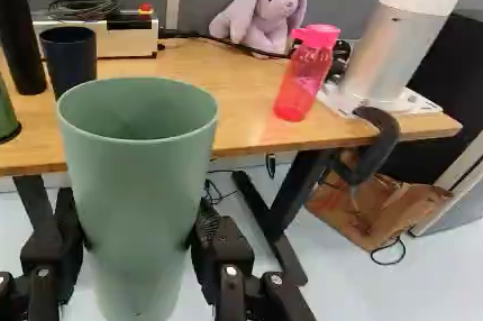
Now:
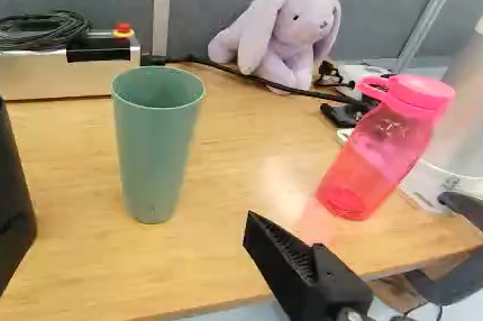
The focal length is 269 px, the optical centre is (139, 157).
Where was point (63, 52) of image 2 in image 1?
[104, 22]
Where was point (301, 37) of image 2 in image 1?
[274, 14]
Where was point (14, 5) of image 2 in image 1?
out of view
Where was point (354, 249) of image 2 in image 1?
[289, 134]
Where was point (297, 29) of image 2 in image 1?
[271, 8]
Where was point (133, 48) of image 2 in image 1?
[153, 21]
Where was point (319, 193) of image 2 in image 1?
[274, 107]
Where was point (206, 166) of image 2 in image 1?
hidden
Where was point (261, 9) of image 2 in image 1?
out of view
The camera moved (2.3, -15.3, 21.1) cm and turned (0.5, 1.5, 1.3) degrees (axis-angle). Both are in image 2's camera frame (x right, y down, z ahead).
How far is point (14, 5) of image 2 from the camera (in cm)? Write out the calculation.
Match in image 1: out of view, so can't triangulate
Depth ≈ 61.2 cm
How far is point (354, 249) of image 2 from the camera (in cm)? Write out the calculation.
Match in image 1: (289, 134)
Lens distortion: small
With the camera's turn undone = (289, 134) rotated by (-0.5, -1.5, -1.3) degrees = (279, 133)
Disparity in y = 133 - 249 = -116 px
Pixels from centre = 133 - 157 = -24 px
Depth = (focal length · move down - pixels from centre · move ahead) / disparity = (269 · (-15.3) - (-24) · 21.1) / (-116) = (-4115.7 - (-506.4)) / (-116) = -3609.3 / (-116) = 31.1 cm
